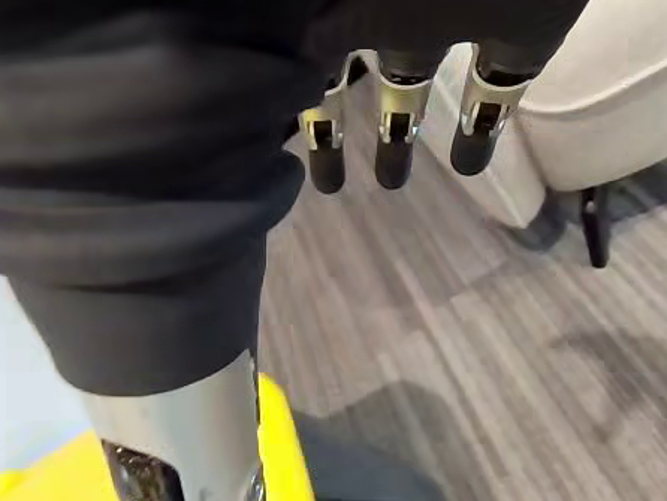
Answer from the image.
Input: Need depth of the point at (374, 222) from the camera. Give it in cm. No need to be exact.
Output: 83
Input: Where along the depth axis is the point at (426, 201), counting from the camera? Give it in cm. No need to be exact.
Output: 80
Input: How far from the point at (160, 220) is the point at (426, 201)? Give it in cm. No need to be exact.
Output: 78
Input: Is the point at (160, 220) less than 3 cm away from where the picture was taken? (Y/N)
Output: N
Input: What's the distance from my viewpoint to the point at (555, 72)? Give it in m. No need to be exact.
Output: 0.35
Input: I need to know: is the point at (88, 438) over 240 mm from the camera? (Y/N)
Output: Y
